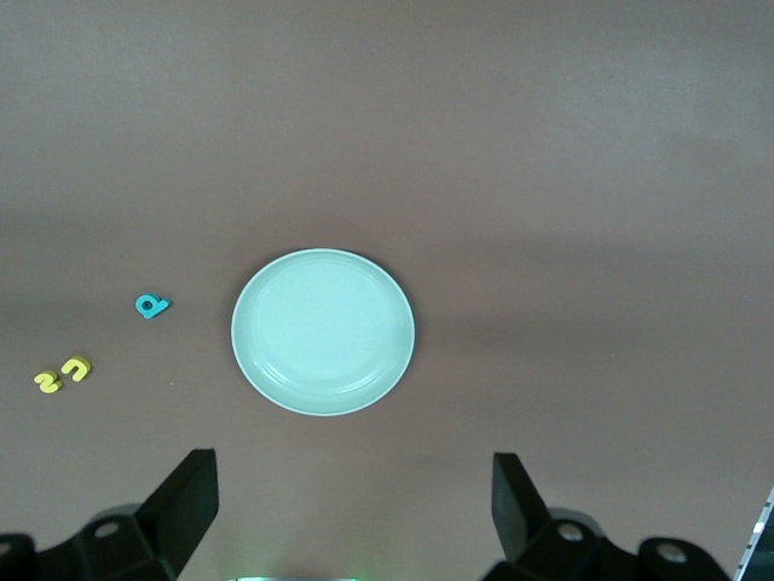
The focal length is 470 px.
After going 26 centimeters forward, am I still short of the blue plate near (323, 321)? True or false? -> true
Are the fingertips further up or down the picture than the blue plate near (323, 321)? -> down
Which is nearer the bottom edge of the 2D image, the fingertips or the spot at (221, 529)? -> the spot at (221, 529)
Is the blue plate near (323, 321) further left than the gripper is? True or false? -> true
